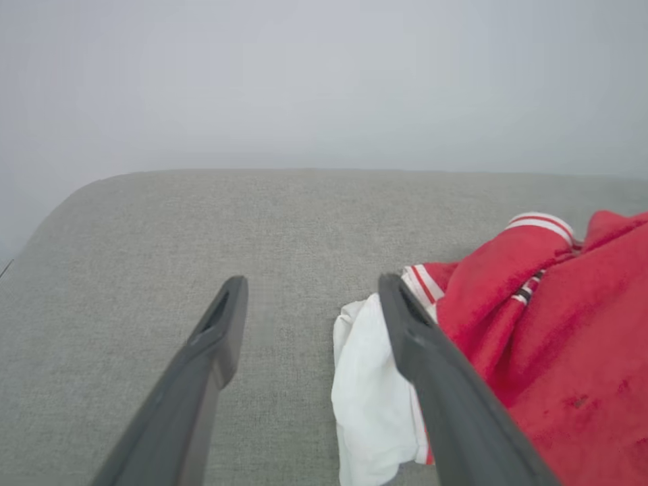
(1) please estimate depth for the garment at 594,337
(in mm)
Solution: 175 millimeters
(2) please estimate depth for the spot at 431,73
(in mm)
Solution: 474 millimeters
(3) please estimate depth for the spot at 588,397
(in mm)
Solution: 170 millimeters
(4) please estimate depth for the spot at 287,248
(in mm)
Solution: 313 millimeters
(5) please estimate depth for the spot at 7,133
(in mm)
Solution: 484 millimeters
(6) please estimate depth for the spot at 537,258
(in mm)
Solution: 209 millimeters
